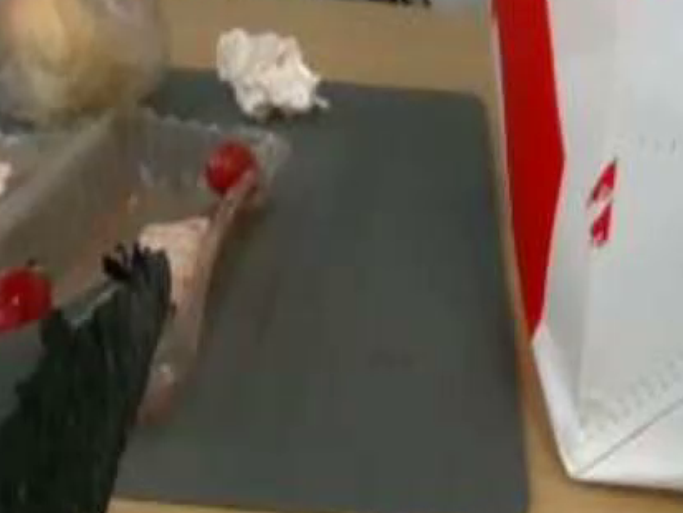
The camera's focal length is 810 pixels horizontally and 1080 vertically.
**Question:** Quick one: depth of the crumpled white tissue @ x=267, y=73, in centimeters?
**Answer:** 56.8 cm

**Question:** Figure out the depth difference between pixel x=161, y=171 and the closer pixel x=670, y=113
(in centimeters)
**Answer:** 23.1 cm

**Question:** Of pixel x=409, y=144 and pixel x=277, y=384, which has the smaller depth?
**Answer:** pixel x=277, y=384

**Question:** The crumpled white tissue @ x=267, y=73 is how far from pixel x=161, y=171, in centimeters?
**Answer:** 12.1 cm

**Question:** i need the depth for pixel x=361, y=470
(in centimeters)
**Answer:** 28.6 cm

